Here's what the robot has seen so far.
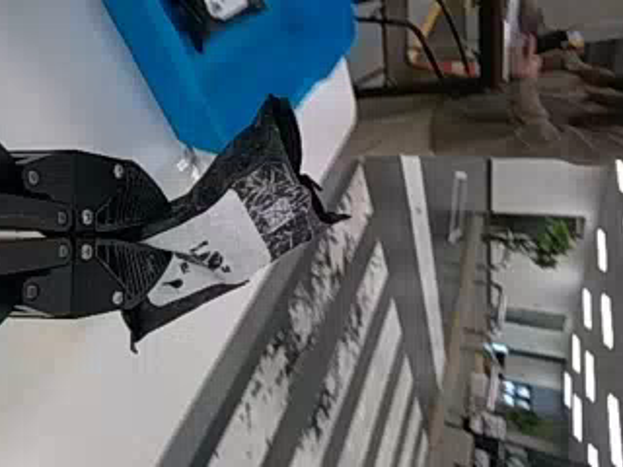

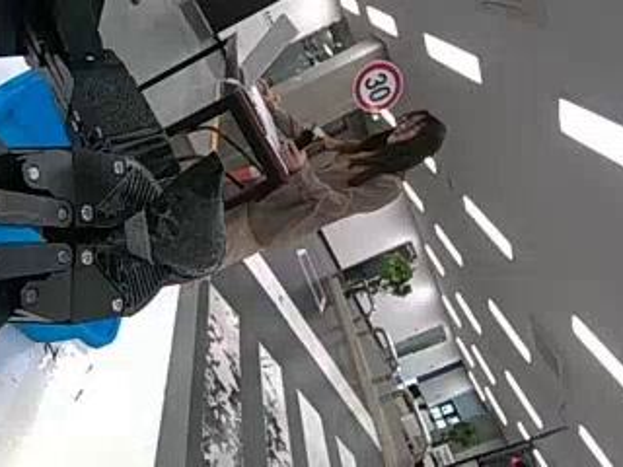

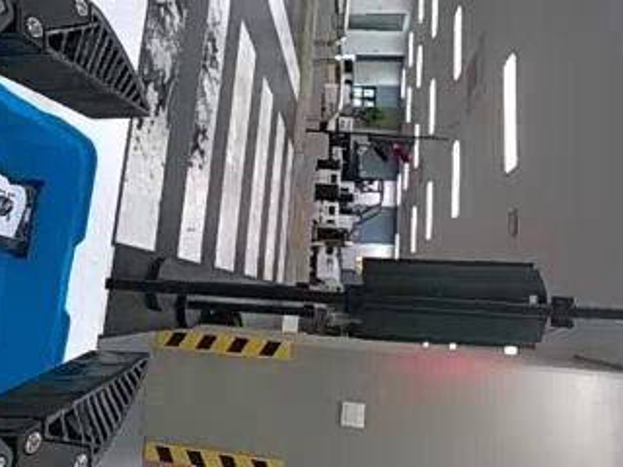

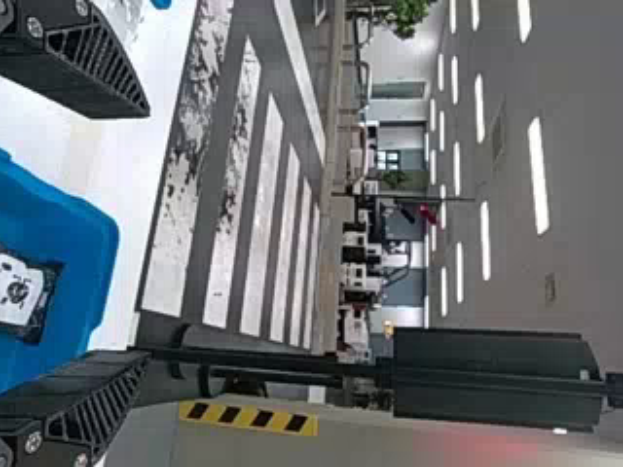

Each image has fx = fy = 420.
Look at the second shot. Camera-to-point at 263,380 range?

Approx. 10.3 ft.

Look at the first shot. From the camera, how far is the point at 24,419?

Approx. 0.9 ft.

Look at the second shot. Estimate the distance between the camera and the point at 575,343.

Approx. 15.4 ft.

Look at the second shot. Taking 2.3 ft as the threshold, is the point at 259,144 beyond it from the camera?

Yes.

